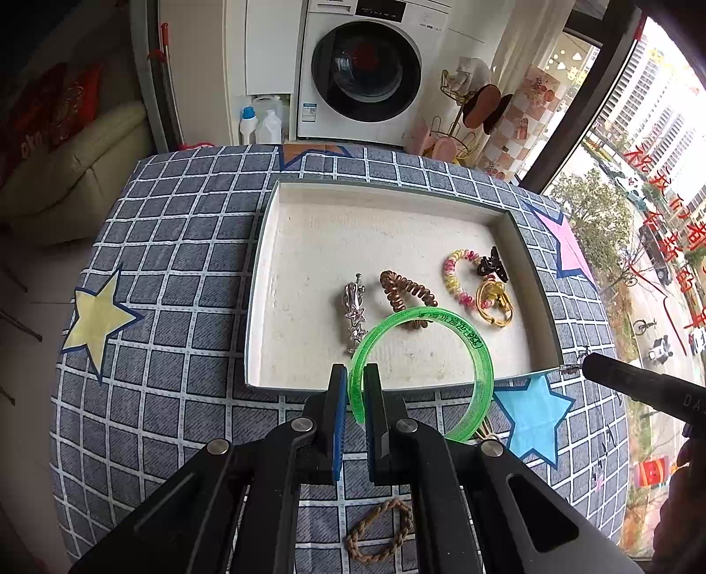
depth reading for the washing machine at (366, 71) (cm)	84.0
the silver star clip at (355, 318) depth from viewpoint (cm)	22.9
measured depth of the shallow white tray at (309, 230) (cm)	27.5
